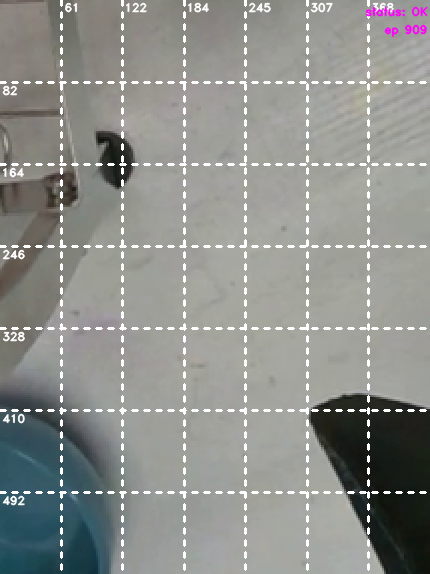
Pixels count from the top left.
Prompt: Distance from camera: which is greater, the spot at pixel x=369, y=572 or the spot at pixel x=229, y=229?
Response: The spot at pixel x=369, y=572.

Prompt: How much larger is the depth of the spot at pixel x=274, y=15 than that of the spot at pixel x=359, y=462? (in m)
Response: ~0.170 m.

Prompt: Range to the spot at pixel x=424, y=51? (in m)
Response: ~0.301 m.

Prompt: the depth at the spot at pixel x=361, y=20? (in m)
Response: ~0.297 m.

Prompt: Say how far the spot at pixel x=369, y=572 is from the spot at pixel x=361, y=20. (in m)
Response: ~0.264 m.

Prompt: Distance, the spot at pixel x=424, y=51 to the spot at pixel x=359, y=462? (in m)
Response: ~0.214 m.

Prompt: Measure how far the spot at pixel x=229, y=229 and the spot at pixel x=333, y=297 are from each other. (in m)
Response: ~0.053 m.

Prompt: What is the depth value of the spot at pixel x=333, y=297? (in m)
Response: ~0.352 m.

